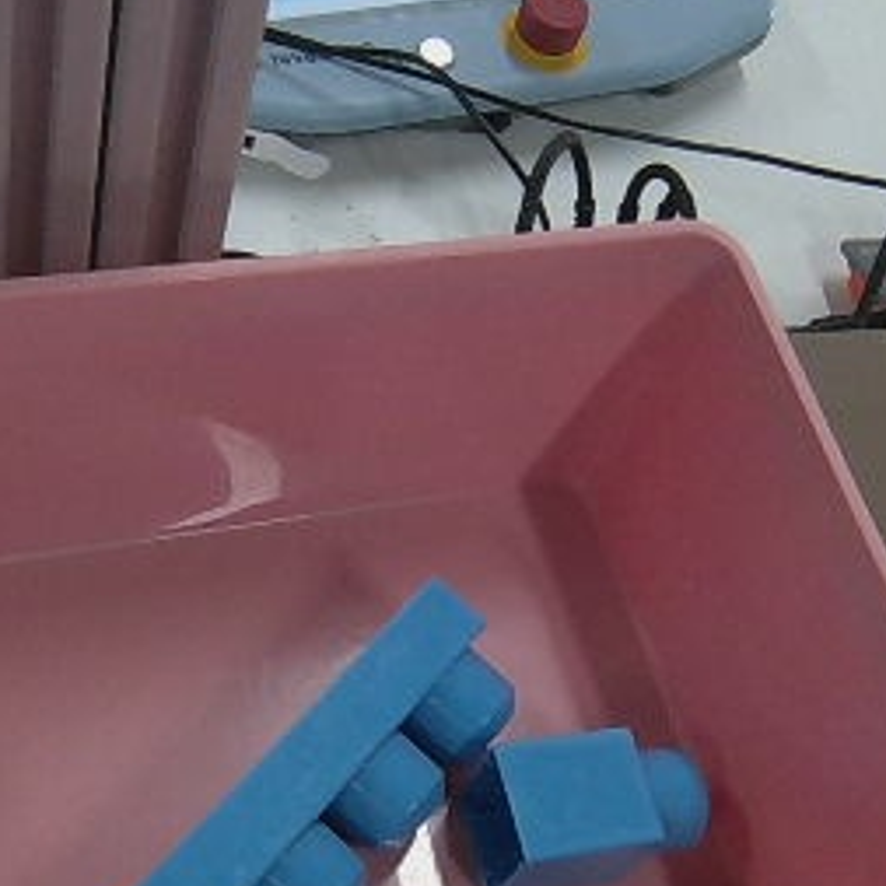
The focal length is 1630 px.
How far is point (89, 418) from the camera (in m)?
0.39
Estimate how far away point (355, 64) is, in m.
0.65
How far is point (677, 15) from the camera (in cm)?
70.9
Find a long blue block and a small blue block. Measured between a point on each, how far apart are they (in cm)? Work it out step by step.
Long blue block: pixel (355, 772), depth: about 38.8 cm
Small blue block: pixel (565, 810), depth: about 39.5 cm
Gap in the image plane: about 5.2 cm
Depth gap = 39.5 - 38.8 = 0.7 cm
Distance = sqrt(gap in the image plane^2 + depth gap^2) = sqrt(5.2^2 + 0.7^2) = 5.2 cm
